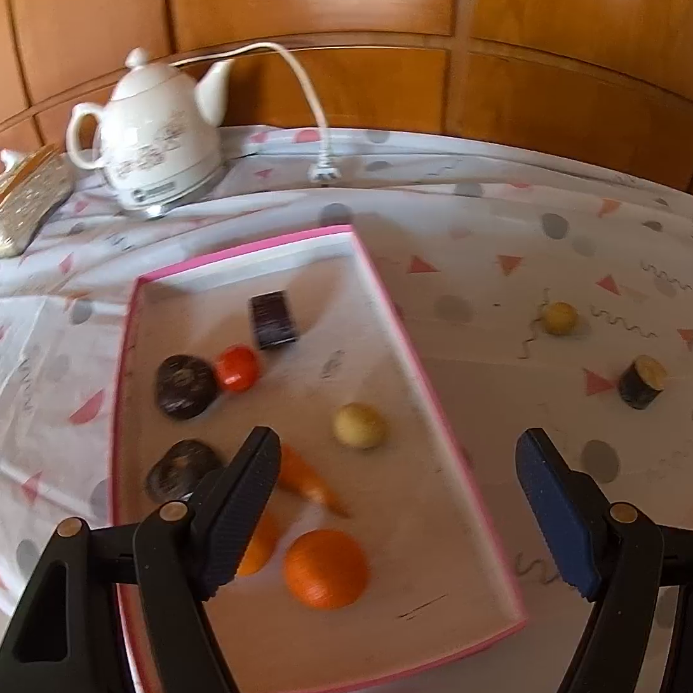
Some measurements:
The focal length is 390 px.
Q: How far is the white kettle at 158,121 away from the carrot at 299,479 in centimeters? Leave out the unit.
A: 38.3
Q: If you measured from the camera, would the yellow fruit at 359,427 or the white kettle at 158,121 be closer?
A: yellow fruit
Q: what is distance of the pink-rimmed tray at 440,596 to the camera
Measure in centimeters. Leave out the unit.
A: 16.2
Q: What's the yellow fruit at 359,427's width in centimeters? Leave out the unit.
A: 2.9
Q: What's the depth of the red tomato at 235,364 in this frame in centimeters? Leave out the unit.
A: 22.4
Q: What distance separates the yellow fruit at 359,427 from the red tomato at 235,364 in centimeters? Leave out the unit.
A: 8.7
